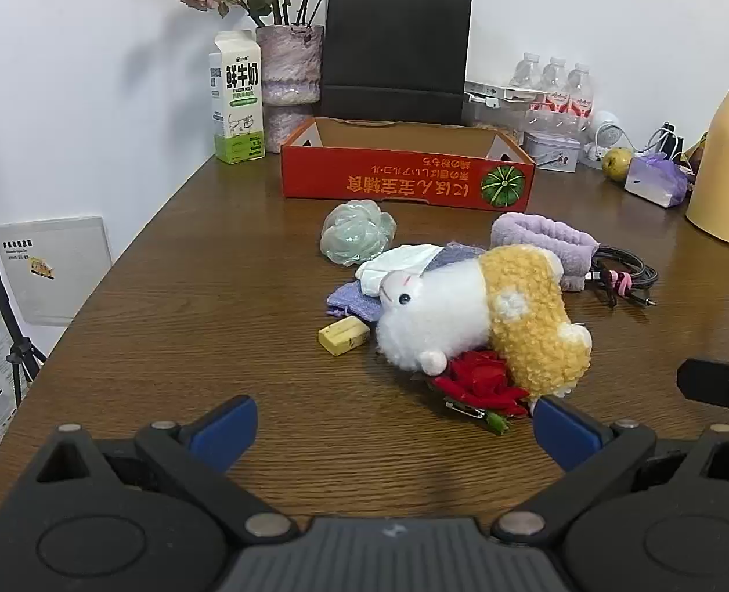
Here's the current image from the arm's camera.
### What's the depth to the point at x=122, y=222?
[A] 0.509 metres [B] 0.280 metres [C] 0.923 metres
C

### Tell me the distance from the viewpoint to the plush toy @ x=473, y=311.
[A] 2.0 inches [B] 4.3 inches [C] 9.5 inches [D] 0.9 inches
C

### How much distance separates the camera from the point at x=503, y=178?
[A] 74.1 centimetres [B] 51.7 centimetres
B

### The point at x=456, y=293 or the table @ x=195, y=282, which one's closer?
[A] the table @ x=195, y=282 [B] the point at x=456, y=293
B

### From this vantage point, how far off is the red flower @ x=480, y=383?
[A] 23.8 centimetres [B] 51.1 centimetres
A

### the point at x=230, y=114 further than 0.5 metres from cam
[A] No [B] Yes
B

